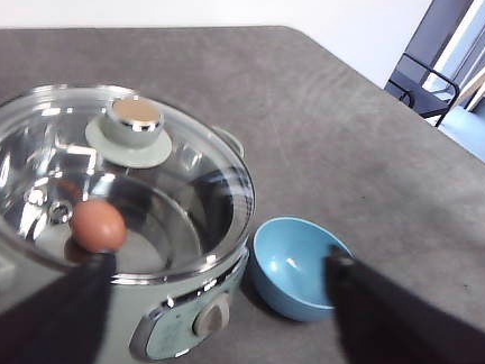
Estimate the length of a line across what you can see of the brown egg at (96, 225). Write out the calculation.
Real size ≈ 5.0 cm
Endpoints: (70, 225), (125, 225)
Size in the image = 125 − 70 = 55 px
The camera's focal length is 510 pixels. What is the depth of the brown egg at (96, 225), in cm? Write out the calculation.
Depth = focal length × real size / size in the image = 510 × 5.0 / 55 = 46.4 cm
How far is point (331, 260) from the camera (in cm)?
10.5
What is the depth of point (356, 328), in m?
0.09
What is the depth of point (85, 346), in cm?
8.3
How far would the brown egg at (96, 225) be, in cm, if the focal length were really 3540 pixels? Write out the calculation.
Depth = focal length × real size / size in the image = 3540 × 5.0 / 55 = 321.8 cm
